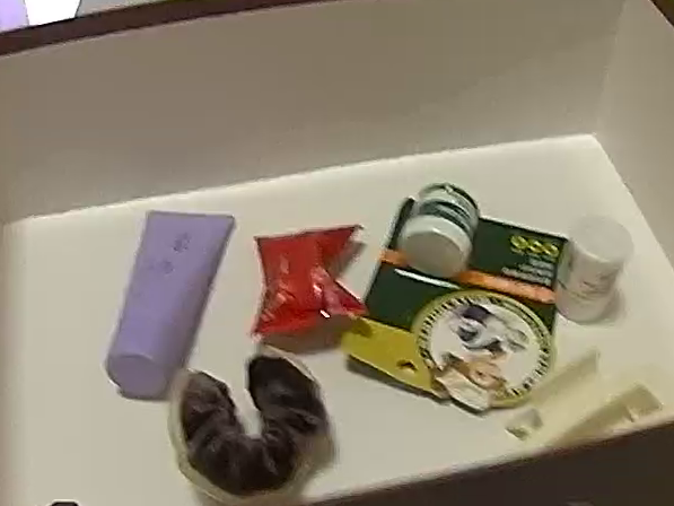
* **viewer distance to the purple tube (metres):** 0.394
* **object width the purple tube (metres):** 0.036
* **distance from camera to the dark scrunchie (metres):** 0.303
